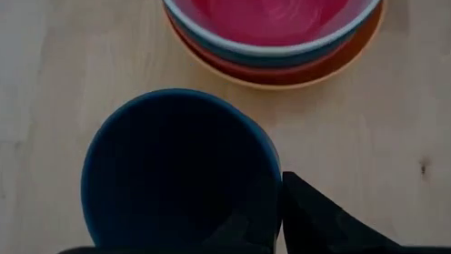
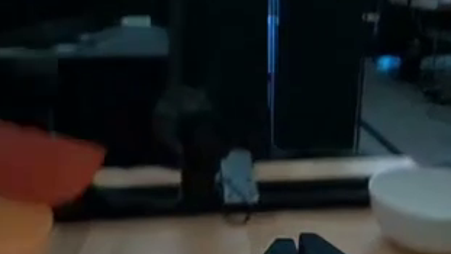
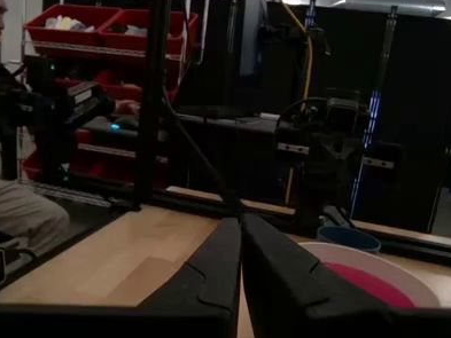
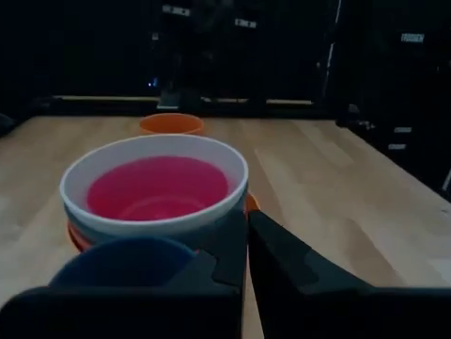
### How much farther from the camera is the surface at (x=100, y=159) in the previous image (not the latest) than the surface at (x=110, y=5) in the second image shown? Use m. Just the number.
1.003

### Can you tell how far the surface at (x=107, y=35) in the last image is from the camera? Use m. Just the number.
0.879

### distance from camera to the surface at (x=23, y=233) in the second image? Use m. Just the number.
0.558

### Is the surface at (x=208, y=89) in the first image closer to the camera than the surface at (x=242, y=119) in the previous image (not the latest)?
Yes

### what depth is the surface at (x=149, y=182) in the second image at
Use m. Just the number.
0.746

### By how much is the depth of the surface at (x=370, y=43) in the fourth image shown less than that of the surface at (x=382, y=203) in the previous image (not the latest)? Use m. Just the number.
1.801

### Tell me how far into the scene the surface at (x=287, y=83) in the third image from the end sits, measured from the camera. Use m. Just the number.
2.522

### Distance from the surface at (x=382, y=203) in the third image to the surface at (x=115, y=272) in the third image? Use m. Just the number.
2.358

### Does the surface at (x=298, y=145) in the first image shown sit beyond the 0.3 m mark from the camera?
No

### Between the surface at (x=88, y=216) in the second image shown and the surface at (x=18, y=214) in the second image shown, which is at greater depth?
surface at (x=88, y=216) in the second image shown

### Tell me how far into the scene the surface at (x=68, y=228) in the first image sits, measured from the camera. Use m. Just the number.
0.248

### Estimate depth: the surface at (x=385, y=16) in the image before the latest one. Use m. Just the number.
2.451

